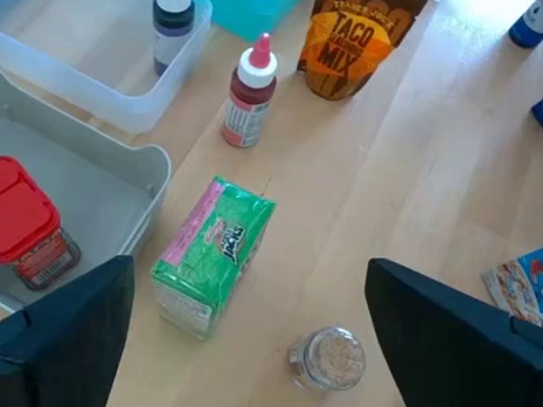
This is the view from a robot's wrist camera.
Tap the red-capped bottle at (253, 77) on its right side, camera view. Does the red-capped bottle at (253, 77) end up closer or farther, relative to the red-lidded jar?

closer

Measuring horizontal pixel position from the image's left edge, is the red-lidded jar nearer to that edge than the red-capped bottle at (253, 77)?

yes

